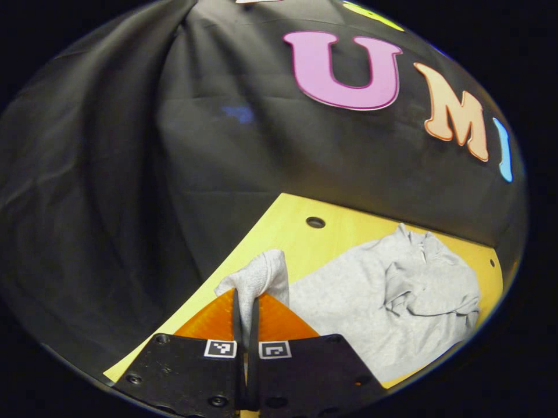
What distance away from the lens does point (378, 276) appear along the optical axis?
29.3cm

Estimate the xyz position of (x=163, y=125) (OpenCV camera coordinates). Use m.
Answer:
(-0.349, -0.305, 0.447)

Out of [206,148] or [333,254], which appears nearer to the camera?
[333,254]

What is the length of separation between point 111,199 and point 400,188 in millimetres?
786

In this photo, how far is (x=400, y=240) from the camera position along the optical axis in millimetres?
410

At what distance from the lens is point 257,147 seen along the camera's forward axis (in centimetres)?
52.2

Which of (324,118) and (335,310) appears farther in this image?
(324,118)

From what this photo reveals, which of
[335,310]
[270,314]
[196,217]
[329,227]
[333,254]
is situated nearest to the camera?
[270,314]

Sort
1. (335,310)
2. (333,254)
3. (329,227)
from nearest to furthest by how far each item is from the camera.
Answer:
(335,310) < (333,254) < (329,227)

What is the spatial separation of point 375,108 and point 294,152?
0.279 m

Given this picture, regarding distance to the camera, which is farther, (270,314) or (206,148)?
(206,148)

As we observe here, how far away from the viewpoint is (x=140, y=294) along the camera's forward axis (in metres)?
0.413

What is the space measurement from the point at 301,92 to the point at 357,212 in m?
0.434

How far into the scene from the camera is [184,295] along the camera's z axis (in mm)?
640

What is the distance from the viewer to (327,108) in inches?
16.45

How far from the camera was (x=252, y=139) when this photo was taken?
0.507 m

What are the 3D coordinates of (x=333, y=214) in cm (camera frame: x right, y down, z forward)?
(16.2, 1.8, 53.7)

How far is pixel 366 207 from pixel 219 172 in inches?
19.05

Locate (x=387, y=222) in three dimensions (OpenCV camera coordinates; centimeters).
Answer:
(34.9, 4.6, 51.8)

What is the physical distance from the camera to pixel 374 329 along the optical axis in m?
0.196

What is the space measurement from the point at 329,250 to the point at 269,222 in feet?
0.573

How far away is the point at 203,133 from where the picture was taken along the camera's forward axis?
489 mm

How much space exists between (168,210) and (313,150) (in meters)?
0.515
